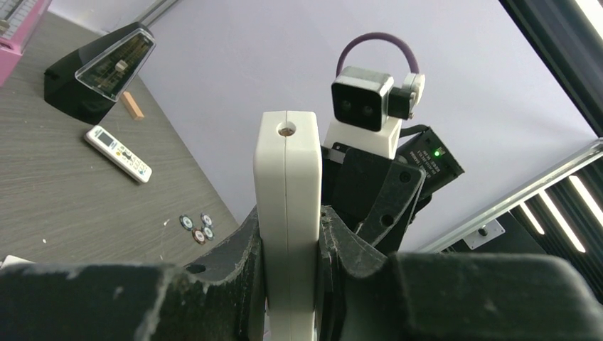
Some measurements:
[request] Could you check if the surface at (61,273) is closer to the camera than 6 cm? (Y/N)
[reply] Y.
[request] Which is closer to the camera if you compare the surface at (319,293) and the surface at (230,169)? Reply in plain English.
[reply] Of the surface at (319,293) and the surface at (230,169), the one in front from the camera's view is the surface at (319,293).
[request] need distance the surface at (280,153) to the surface at (447,101)
Reply in plain English.
[reply] The estimated distance from the surface at (447,101) to the surface at (280,153) is 86.5 cm.
[request] Let me check the distance from the surface at (230,169) to the surface at (93,186). Reply in plain English.
[reply] A straight line from the surface at (230,169) to the surface at (93,186) would be 43.4 cm long.
[request] Determine whether the surface at (280,153) or the surface at (447,101) is closer to the camera. Reply in plain English.
[reply] Of the surface at (280,153) and the surface at (447,101), the shallower in depth is the surface at (280,153).
